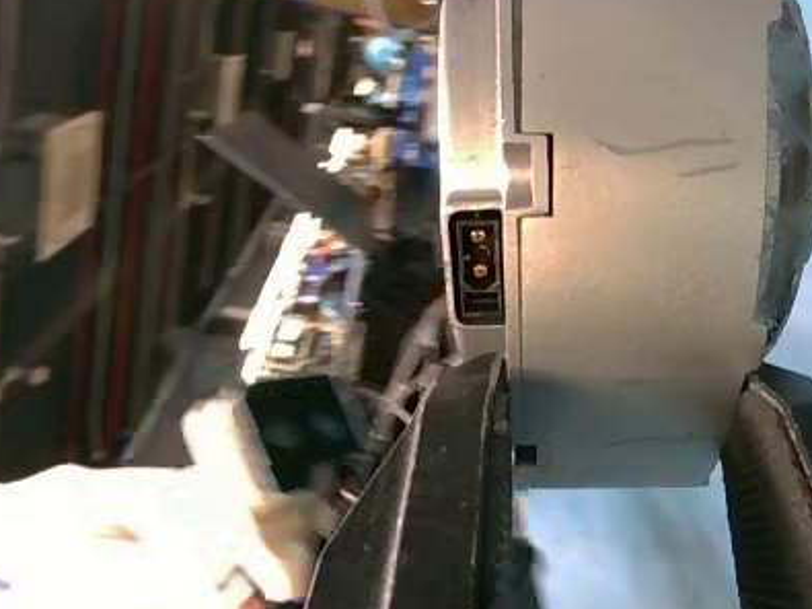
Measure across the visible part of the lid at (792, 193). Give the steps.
Physical size ~ 3.3 cm
Edge pixels: (788, 318), (799, 12)
Size in pixels = sqrt((799 - 788)**2 + (318 - 12)**2) = 306 px
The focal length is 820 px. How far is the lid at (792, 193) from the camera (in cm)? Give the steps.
Depth = focal length * physical size / size in pixels = 820 * 3.3 / 306 = 8.8 cm
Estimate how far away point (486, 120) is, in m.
0.092
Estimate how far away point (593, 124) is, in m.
0.083
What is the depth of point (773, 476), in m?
0.076
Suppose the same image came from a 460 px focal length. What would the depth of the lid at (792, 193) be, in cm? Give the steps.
Depth = focal length * physical size / size in pixels = 460 * 3.3 / 306 = 5.0 cm
